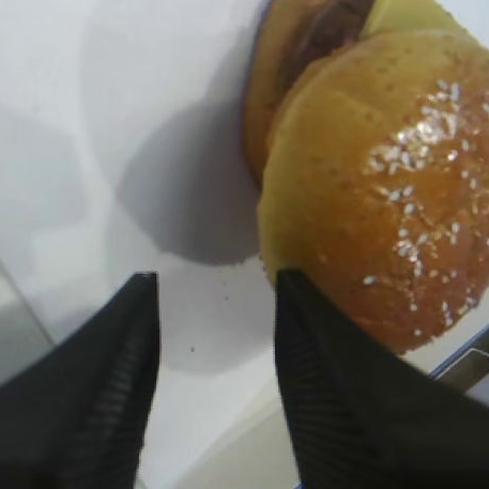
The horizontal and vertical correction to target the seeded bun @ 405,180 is 42 mm to the right and 33 mm up.
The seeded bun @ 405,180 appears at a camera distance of 116 mm.
